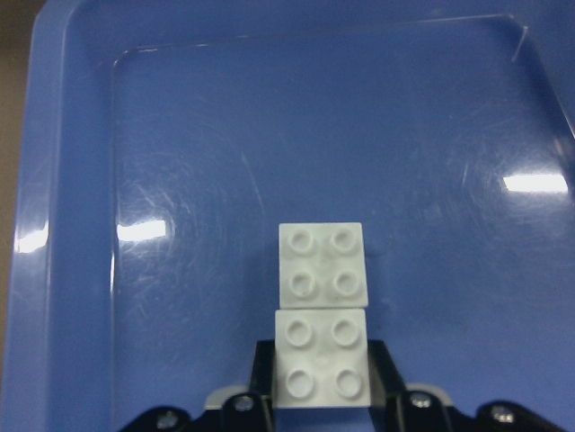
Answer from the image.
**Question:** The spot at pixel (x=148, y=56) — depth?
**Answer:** 213 mm

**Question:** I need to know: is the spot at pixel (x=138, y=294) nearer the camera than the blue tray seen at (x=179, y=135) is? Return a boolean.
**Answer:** True

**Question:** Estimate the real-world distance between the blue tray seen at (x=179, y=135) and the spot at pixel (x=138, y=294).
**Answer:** 76 mm

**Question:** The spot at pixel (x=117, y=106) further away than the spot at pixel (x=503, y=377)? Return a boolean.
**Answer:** True

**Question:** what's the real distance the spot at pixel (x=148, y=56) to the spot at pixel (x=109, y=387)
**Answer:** 156 mm

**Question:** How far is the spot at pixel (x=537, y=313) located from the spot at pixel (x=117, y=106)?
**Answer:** 209 mm

